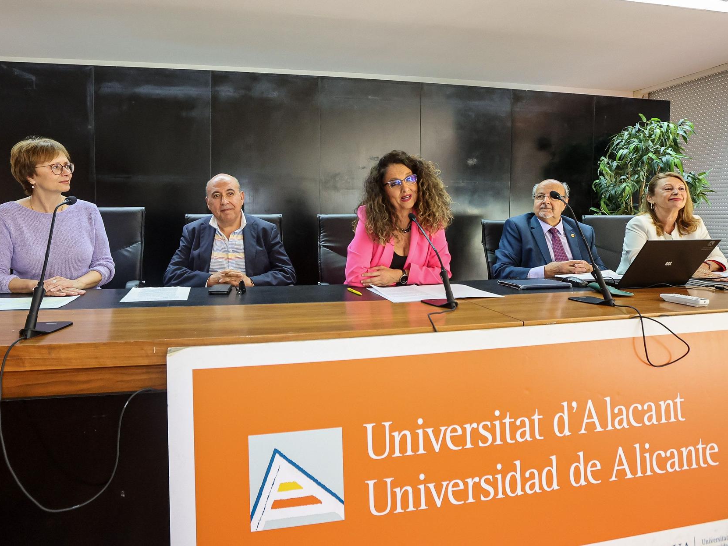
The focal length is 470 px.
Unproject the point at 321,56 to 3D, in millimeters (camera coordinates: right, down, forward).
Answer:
(-434, -2215, 4803)

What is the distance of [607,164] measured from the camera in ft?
15.1

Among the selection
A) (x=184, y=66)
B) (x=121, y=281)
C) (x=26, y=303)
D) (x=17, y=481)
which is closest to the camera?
(x=17, y=481)

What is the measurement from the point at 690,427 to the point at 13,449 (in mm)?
1500

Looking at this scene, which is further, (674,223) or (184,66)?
(184,66)

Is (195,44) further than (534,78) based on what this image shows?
No

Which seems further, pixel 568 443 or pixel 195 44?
pixel 195 44

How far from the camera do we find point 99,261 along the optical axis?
2099mm

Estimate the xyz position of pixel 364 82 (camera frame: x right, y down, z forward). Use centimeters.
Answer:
(0, -165, 408)

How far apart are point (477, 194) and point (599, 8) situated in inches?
67.3

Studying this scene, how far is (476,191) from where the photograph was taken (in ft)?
14.5

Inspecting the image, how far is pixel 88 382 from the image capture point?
3.05ft

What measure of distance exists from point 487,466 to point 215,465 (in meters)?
0.56

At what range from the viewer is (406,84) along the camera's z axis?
4.18m

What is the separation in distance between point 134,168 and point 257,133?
101 centimetres

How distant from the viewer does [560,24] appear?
4.11 m

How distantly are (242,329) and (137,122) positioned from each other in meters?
3.33

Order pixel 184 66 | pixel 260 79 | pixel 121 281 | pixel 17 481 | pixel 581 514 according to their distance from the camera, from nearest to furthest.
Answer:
pixel 17 481 < pixel 581 514 < pixel 121 281 < pixel 260 79 < pixel 184 66

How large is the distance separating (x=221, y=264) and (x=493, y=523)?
6.53 ft

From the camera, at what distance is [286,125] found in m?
3.95

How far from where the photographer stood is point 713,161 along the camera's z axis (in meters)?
5.63

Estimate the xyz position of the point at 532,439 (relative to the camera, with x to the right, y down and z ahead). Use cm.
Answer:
(37, 36, 104)

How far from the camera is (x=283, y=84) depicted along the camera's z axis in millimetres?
3896
